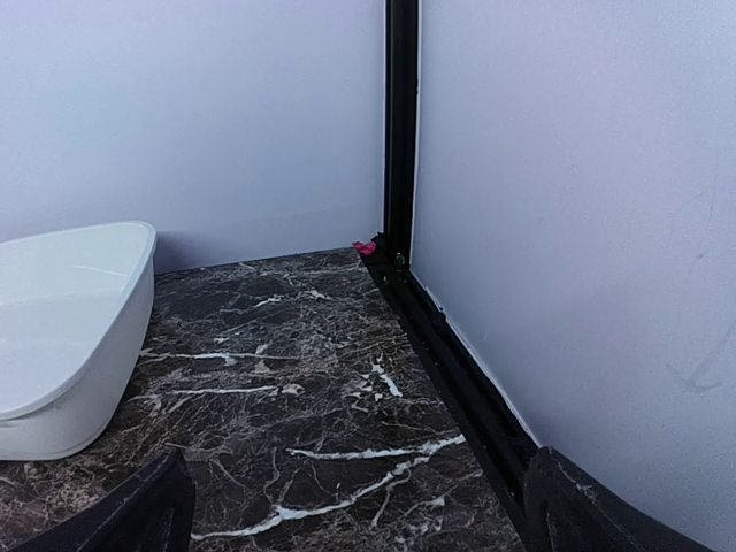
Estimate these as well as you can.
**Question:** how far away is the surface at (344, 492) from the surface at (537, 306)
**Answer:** 19.4 centimeters

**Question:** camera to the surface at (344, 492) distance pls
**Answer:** 21.1 centimeters

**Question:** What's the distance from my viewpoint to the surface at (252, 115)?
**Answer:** 41.0 centimeters

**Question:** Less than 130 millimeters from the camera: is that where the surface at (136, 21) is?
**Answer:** nope

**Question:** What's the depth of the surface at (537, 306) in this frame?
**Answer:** 28.1 centimeters

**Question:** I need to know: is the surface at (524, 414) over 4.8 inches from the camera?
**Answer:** yep

